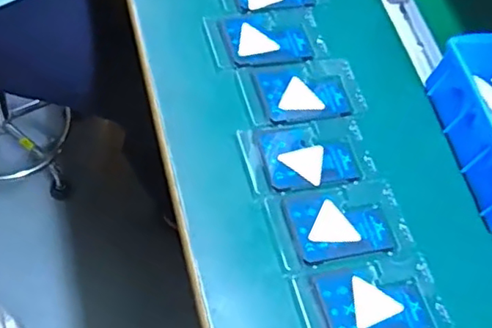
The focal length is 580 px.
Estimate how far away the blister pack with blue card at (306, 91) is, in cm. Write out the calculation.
Endpoints: (247, 100), (346, 89)
Real size ≈ 10.4 cm
Apparent size = √((346 − 247)² + (100 − 89)²) = 100 px
Distance = focal length × real size ÷ apparent size = 580 × 10.4 ÷ 100 = 60.3 cm
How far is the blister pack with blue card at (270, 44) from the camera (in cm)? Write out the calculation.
Endpoints: (222, 44), (308, 37)
Real size ≈ 9.4 cm
Apparent size = √((308 − 222)² + (44 − 37)²) = 86 px
Distance = focal length × real size ÷ apparent size = 580 × 9.4 ÷ 86 = 63.4 cm
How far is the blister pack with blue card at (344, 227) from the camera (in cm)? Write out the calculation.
Endpoints: (288, 229), (390, 229)
Real size ≈ 9.3 cm
Apparent size = 390 − 288 = 102 px
Distance = focal length × real size ÷ apparent size = 580 × 9.3 ÷ 102 = 52.9 cm
